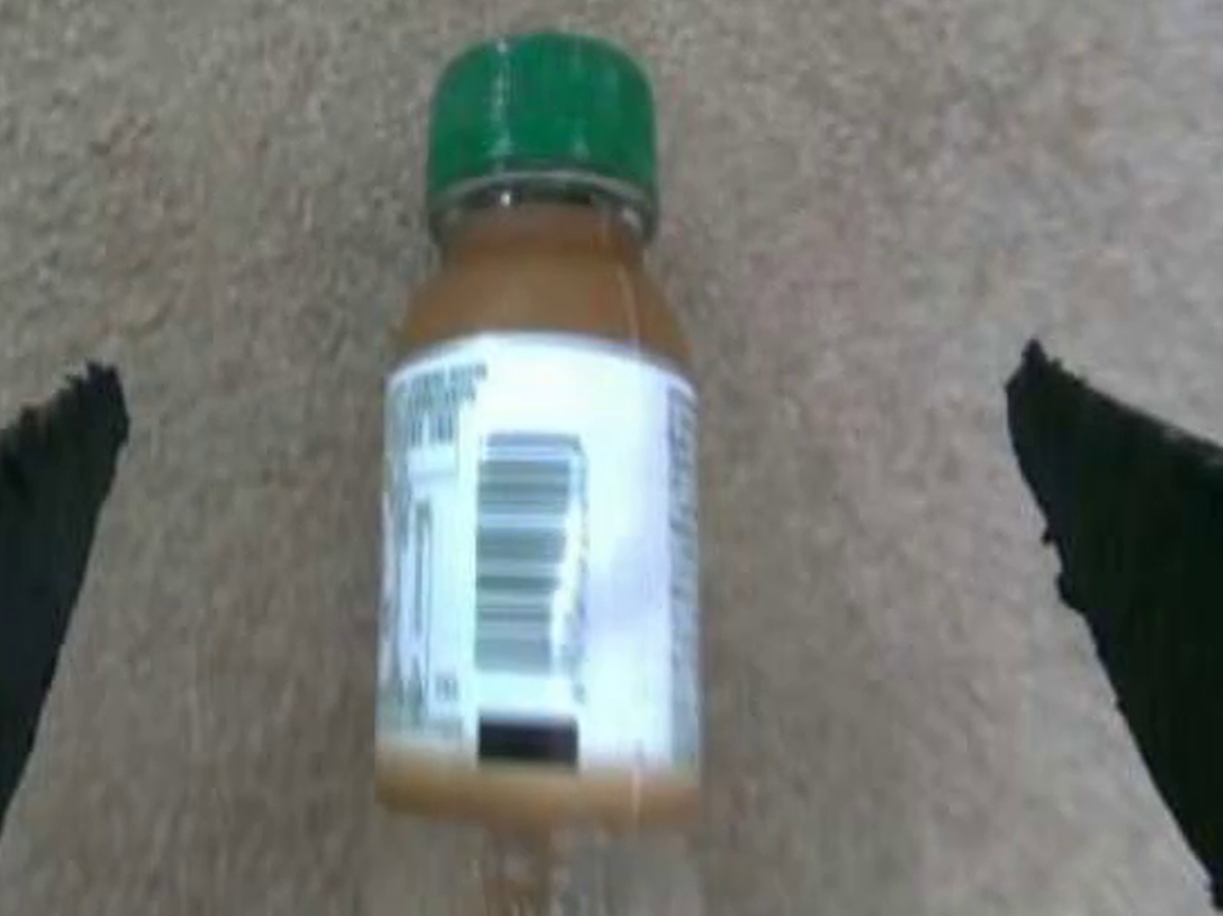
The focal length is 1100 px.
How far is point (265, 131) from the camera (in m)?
0.207
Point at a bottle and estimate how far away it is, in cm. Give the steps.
Location: (537, 620)
Edges: (384, 576), (696, 576)
Size in the image = 696 - 384 = 312 px
Real size ≈ 4.6 cm
Depth = focal length * real size / size in the image = 1100 * 4.6 / 312 = 16.2 cm
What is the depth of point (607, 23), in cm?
21.8
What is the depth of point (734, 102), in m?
0.219
